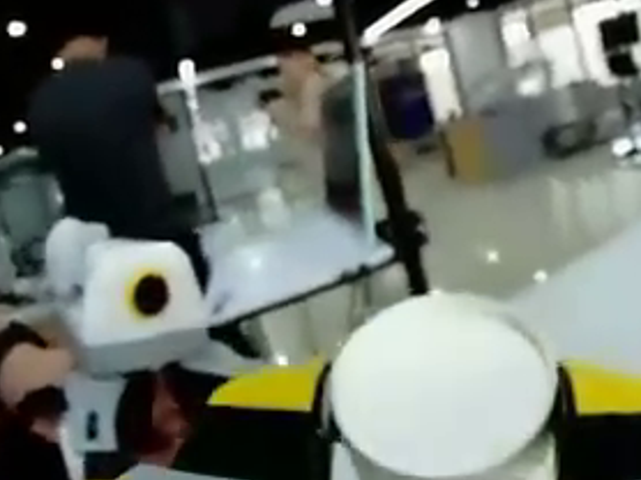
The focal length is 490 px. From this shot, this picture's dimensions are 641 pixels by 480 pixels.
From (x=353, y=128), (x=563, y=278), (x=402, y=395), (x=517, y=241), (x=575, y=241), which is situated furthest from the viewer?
(x=517, y=241)

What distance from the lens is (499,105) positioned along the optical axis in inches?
198.88

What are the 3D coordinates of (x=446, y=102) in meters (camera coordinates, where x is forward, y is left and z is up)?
(5.263, -1.411, 1.555)

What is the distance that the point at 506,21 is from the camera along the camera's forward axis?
15.577ft

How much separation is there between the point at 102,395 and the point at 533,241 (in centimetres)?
336.6

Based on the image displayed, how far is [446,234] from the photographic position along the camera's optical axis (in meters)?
3.988

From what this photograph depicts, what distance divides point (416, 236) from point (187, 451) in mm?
746

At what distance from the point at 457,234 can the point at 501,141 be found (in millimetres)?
1771

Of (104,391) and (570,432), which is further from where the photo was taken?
(104,391)

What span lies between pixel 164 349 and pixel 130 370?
0.076 feet

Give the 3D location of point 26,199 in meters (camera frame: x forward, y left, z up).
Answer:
(5.120, 3.584, 0.286)

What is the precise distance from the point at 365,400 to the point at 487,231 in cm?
383.4

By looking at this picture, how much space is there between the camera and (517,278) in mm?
2785

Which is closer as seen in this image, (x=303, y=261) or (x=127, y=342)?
(x=127, y=342)

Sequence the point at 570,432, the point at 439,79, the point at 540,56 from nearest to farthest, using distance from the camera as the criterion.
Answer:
the point at 570,432 → the point at 540,56 → the point at 439,79

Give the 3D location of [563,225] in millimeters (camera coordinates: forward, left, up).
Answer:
(3272, -1765, 71)

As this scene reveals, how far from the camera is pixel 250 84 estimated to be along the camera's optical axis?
535.1 cm

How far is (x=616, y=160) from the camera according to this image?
4.352 meters

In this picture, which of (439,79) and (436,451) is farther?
(439,79)

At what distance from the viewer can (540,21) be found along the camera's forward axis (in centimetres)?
459.4

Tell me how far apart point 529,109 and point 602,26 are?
52.35 inches

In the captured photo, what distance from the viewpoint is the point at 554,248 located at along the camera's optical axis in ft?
9.671

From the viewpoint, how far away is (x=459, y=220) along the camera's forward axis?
4233 mm
